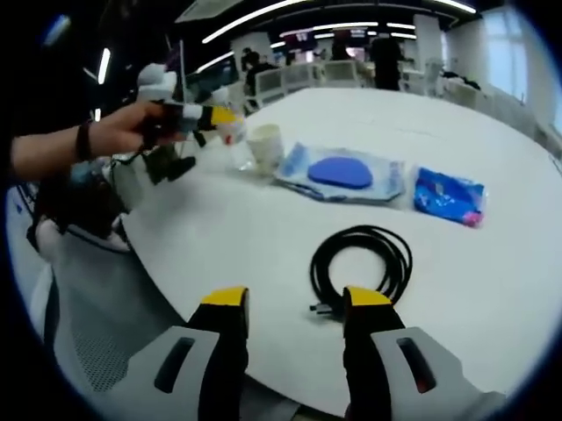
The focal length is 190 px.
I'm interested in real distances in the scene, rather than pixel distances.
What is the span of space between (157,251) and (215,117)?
24.7 cm

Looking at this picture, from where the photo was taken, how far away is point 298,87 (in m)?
2.511

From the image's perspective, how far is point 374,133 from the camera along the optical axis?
15.40 inches

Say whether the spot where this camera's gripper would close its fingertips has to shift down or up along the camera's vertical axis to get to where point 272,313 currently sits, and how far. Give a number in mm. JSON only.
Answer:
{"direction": "down", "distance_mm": 53}

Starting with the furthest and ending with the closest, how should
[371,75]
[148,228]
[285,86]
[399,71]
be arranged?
[285,86]
[371,75]
[399,71]
[148,228]

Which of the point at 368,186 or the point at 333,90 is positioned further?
the point at 333,90

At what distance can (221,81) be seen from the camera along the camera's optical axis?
3264 mm

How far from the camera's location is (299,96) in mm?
842

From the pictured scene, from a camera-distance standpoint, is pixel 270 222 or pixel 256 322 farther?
pixel 270 222

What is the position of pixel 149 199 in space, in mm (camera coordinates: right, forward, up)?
(-377, 403, 18)

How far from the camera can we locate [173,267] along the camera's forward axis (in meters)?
0.228

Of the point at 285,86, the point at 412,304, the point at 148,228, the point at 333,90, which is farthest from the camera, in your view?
the point at 285,86

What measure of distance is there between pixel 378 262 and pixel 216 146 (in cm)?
55.0

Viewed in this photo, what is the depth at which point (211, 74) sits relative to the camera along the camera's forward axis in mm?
3194

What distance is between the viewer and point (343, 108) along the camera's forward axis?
0.571m

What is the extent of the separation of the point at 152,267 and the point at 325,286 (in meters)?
0.270

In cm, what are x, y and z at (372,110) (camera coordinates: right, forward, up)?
(28.3, 52.3, 32.4)

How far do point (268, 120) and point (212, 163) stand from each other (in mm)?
279

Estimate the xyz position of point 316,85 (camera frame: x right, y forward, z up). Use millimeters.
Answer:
(438, 2475, 1904)

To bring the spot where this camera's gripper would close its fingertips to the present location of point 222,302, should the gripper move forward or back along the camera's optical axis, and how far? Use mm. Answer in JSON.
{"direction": "back", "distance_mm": 43}

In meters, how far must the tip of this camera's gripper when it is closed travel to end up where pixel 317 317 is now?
0.060

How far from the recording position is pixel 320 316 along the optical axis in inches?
6.06

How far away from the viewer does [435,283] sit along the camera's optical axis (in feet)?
0.456

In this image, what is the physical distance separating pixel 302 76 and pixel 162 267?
3.066m

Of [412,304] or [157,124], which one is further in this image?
[157,124]

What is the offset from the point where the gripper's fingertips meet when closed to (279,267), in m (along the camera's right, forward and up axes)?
(-0.021, 0.075, -0.015)

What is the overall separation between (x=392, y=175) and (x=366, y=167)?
49mm
